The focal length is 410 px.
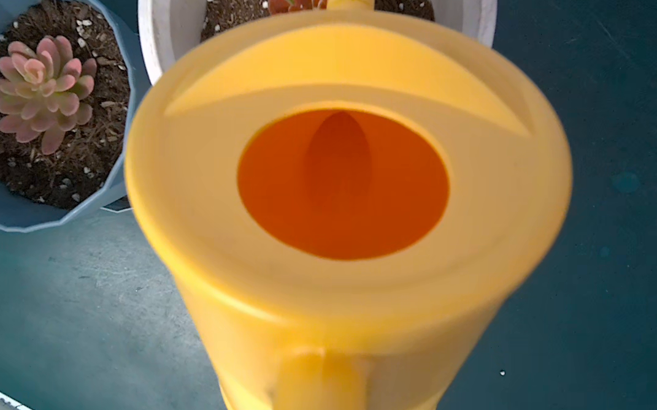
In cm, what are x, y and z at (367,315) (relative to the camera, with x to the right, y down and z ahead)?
(0.6, 1.6, 6.3)

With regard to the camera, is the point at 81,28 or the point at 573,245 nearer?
the point at 81,28

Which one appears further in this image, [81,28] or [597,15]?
[597,15]

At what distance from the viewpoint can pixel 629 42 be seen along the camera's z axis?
1.144 ft

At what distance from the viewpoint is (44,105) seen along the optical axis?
23.4cm

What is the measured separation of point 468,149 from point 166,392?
0.37 meters

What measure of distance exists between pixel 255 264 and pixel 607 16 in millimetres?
391

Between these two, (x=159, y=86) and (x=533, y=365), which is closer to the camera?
(x=159, y=86)

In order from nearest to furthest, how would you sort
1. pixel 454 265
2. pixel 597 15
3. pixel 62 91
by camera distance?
pixel 454 265
pixel 62 91
pixel 597 15

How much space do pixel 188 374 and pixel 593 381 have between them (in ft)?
1.15

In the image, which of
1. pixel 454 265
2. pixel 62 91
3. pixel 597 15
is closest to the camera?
pixel 454 265

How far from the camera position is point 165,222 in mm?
67

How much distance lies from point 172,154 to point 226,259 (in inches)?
0.98

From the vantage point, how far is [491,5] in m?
0.20

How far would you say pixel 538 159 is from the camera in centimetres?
8.2

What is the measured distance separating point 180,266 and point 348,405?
0.03 metres

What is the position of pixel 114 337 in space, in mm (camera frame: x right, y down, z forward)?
(-195, 112, 355)

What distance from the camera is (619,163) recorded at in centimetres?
35.6

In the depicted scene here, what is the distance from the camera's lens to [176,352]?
35.8 cm

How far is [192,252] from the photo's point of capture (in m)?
0.07

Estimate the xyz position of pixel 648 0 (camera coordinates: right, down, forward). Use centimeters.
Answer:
(24.6, -14.8, 34.6)

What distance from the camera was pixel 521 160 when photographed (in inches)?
3.23

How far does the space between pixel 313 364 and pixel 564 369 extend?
14.98 inches
